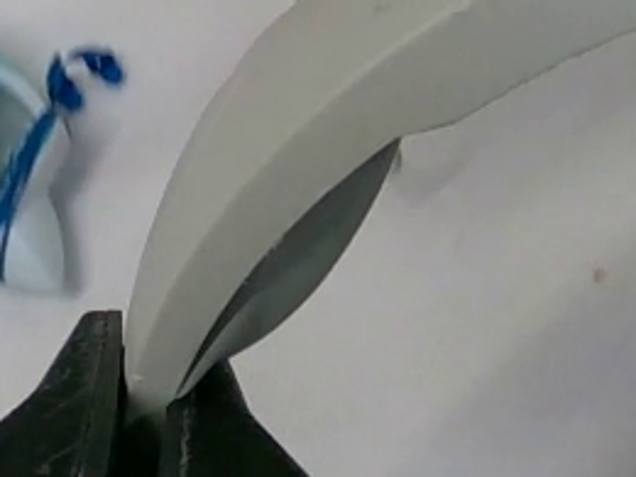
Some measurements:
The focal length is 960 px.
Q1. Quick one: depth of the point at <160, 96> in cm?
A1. 51.0 cm

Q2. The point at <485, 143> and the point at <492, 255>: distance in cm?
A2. 6.0 cm

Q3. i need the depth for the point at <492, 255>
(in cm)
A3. 47.6 cm

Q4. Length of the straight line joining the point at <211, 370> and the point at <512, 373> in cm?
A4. 35.5 cm

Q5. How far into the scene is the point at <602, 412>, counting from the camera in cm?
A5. 45.0 cm

